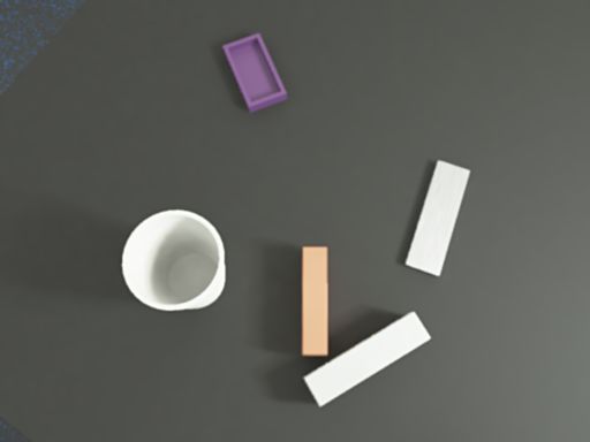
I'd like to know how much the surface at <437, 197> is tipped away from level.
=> 0 degrees
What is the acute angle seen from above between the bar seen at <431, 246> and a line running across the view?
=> 70 degrees
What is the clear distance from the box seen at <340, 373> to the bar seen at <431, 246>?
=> 0.046 metres
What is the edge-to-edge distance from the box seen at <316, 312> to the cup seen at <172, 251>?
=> 0.071 metres
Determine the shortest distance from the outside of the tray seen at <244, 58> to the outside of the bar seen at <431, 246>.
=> 0.170 metres
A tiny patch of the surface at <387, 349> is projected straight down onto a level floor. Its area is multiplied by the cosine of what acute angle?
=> 0 degrees
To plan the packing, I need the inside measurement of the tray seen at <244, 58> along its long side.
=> 0.070 metres
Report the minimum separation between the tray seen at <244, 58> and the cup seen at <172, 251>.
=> 0.153 metres
